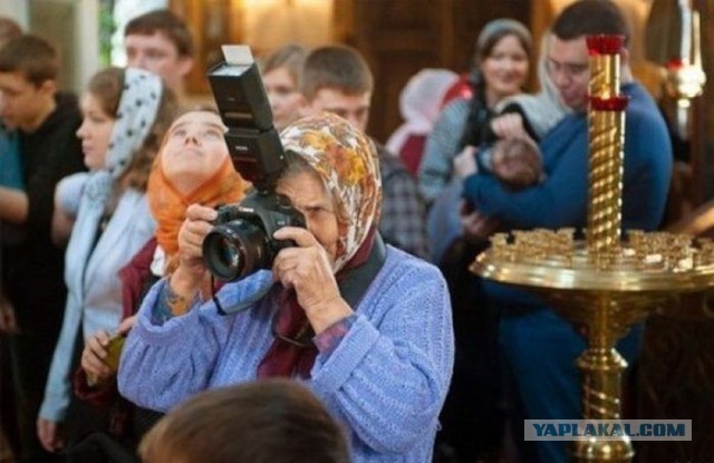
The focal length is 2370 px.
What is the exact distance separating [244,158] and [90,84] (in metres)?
2.33

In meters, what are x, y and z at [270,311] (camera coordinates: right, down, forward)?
(-0.12, 0.12, 3.42)

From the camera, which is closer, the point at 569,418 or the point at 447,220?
the point at 569,418

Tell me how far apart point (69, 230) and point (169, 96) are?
1216 mm

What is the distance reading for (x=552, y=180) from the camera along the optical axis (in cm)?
581

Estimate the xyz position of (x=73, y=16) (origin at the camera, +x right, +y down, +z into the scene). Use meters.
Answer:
(-1.32, -1.00, 11.07)

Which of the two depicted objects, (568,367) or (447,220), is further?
(447,220)

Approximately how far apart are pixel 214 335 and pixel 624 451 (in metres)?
1.49

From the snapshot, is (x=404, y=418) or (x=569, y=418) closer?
(x=404, y=418)

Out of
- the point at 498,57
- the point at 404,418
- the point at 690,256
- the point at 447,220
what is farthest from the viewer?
the point at 498,57

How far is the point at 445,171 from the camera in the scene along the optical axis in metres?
8.02

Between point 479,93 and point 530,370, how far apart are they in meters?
2.58

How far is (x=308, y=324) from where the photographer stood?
3323 mm

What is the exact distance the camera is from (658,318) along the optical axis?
6163mm

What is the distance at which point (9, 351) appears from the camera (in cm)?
748

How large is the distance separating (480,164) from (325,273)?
3209 millimetres

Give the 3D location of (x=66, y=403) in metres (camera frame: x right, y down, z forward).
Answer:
(-0.69, 0.41, 5.61)

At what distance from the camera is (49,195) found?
21.6 ft

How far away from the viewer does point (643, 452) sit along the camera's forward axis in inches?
238

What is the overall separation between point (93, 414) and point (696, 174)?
282 cm

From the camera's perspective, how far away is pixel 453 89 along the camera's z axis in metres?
10.3

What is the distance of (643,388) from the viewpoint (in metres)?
6.23

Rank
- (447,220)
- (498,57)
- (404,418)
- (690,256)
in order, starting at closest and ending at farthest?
(404,418), (690,256), (447,220), (498,57)
